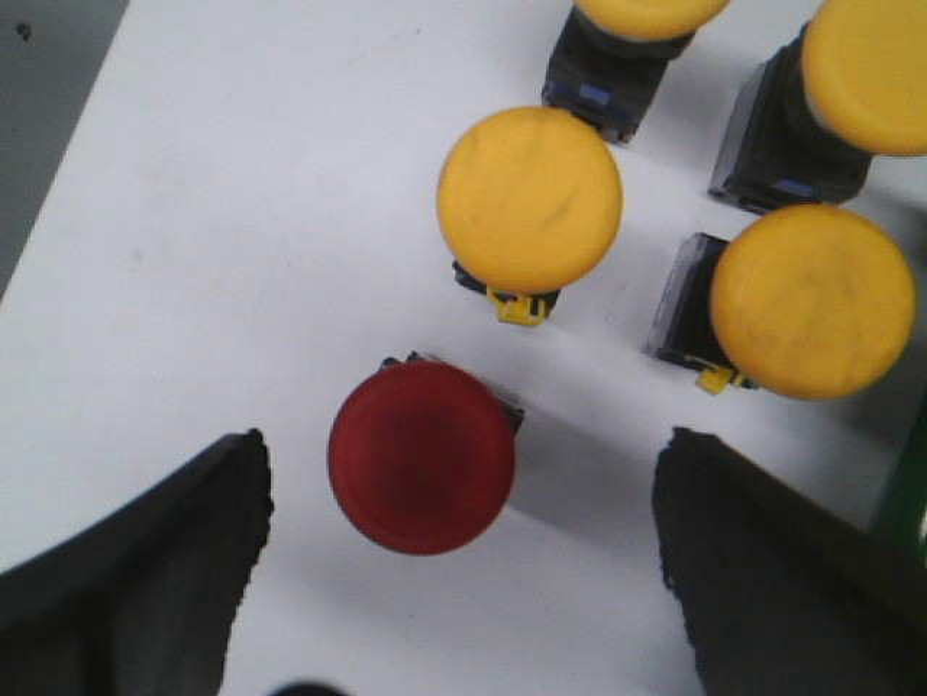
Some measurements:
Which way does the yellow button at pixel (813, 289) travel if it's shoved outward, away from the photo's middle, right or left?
right

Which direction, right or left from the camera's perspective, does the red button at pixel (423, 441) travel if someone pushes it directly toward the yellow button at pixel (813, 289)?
right

